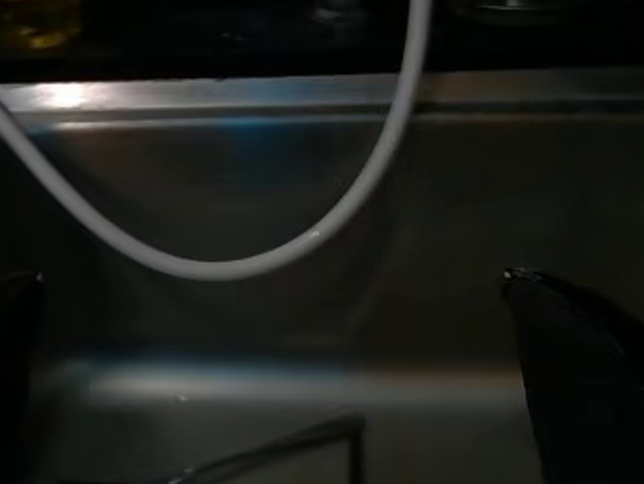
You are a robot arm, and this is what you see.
(1) Give me the depth of point 300,154. Roughly is fine.
Solution: 18 inches
(2) Give me the range from the camera to point 85,469. Roughly is fine.
Solution: 19 inches
(3) Point 364,372 is less than 50 inches from camera, true?
Solution: yes
(4) How far from the camera would you say point 499,69 is? Roughly is fine.
Solution: 18 inches
(5) From the camera, how far is point 98,209? Roughly is fine.
Solution: 19 inches
